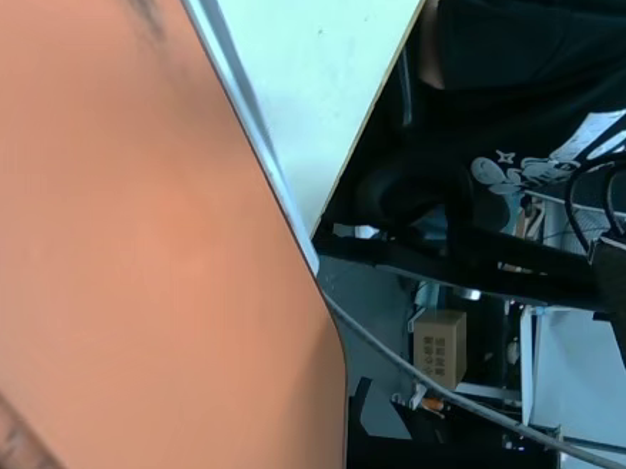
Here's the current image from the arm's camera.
* **pixel (421, 258) depth:** 84.0 centimetres.
* **estimated depth of pixel (454, 49):** 83.6 centimetres.
* **depth reading for pixel (618, 290):** 9.1 centimetres.
* **proximity winner pixel (57, 341) vs pixel (147, 231):** Pixel (57, 341).
* **pixel (9, 66) distance from viewpoint:** 8.3 centimetres.
* **pixel (72, 445) depth from viewpoint:** 8.6 centimetres.
* **distance between pixel (454, 49) and pixel (618, 290):** 81.6 centimetres.
